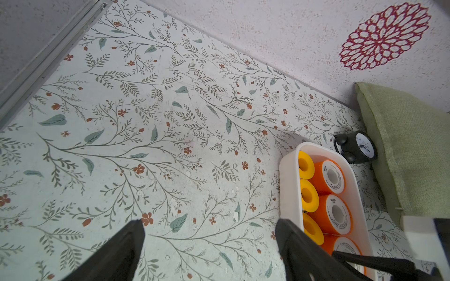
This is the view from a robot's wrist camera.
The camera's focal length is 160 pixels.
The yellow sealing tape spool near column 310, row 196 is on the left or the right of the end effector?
Looks like right.

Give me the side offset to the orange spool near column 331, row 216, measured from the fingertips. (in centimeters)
It's 22.7 cm right.

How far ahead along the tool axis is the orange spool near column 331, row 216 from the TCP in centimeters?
14.5 cm ahead.

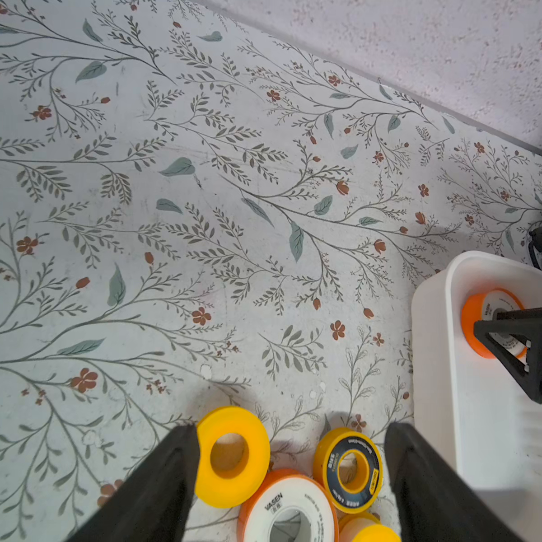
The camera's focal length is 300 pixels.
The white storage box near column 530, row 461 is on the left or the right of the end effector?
Looks like right.

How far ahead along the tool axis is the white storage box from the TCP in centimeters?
13.1 cm ahead.

